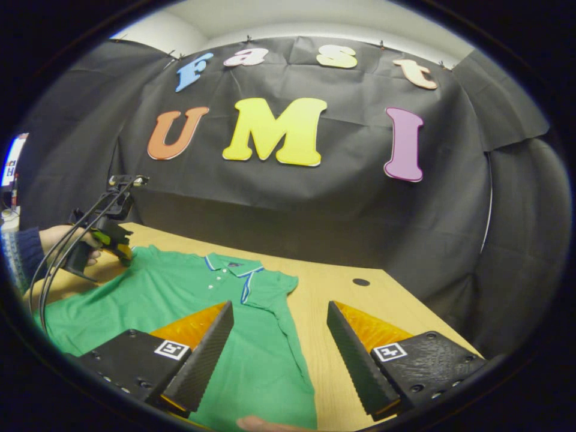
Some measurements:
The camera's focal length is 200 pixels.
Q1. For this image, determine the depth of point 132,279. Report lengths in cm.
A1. 30.1 cm.

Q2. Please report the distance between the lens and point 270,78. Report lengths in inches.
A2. 25.4 in.

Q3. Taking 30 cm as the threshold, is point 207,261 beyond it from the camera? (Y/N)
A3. Y.

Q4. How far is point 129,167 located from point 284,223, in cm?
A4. 82.9 cm.

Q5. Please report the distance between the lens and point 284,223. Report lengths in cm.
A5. 64.0 cm.

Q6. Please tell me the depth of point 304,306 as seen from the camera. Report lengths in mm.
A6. 360 mm.

